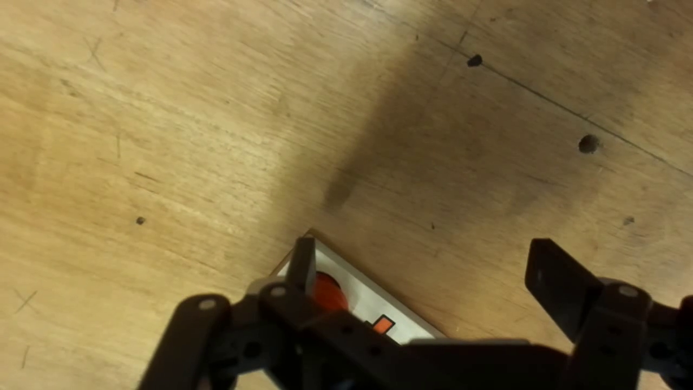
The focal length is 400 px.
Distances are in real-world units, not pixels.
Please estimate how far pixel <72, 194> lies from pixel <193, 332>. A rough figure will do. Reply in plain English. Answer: A string stretched from pixel <72, 194> to pixel <193, 332> would measure 15cm.
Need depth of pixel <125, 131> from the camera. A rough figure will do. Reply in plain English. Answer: Pixel <125, 131> lies at roughly 19cm from the camera.
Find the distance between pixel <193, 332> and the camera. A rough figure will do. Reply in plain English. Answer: From where the picture was taken, pixel <193, 332> is about 10cm away.
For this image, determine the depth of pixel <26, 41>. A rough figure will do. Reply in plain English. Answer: From the viewpoint of this photo, pixel <26, 41> is 17cm away.
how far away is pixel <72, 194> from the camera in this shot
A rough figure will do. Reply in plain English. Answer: From where the picture was taken, pixel <72, 194> is about 20cm away.
